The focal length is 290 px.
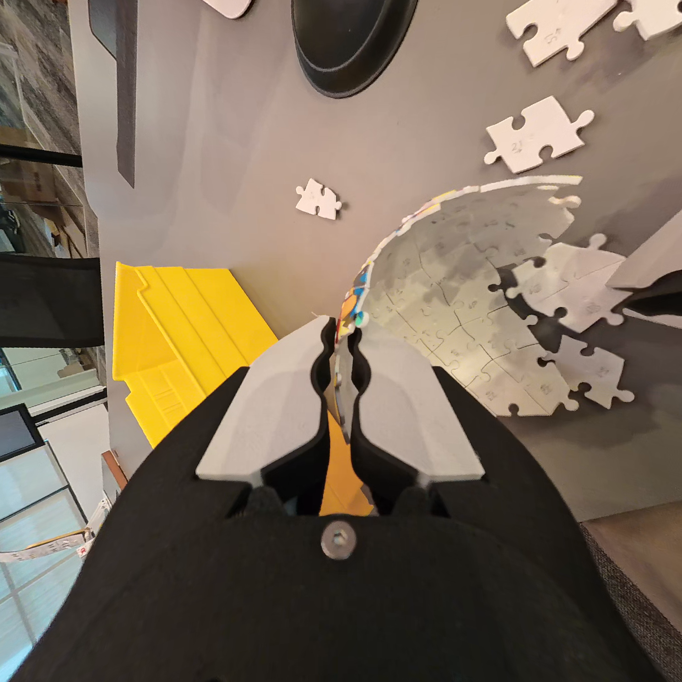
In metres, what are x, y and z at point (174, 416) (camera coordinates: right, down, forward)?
(-0.223, 0.101, 0.384)

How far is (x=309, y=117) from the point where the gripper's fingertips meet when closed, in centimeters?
16.7

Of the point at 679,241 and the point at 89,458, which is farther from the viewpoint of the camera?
the point at 89,458

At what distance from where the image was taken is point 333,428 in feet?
0.918

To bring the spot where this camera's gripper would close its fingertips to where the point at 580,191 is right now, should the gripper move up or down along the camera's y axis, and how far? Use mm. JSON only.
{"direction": "up", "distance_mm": 59}

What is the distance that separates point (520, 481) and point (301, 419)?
0.052 meters

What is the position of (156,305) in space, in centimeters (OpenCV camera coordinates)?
(-15.4, -2.9, 23.8)

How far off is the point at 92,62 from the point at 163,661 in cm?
60.5

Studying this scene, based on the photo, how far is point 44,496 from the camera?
140.12 inches

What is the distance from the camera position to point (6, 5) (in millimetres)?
2228

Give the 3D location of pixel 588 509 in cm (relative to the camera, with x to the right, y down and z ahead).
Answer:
(14.8, 10.0, 17.1)

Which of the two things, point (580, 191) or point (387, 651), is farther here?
point (580, 191)

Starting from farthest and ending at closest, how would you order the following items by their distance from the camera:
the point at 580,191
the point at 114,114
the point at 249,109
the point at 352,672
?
the point at 114,114 → the point at 249,109 → the point at 580,191 → the point at 352,672

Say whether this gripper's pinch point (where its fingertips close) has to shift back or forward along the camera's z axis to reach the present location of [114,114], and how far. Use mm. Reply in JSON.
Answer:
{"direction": "forward", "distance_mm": 235}

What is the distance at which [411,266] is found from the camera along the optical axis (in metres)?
0.154

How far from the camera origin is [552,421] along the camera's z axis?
16.9cm

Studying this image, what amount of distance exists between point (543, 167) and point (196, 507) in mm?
192

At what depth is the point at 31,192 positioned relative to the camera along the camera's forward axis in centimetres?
280.7

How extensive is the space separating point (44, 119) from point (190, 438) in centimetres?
402.2

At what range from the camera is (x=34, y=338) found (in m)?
1.002

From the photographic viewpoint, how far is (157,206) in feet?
1.246

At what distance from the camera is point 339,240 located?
223 millimetres

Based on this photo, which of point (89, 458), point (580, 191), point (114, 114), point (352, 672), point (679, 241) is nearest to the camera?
point (352, 672)

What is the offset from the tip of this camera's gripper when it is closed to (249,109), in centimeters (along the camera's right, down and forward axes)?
(-7.7, -18.3, 9.6)

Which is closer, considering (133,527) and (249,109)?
(133,527)

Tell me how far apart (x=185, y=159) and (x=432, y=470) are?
1.266 feet

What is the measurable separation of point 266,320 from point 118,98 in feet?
1.149
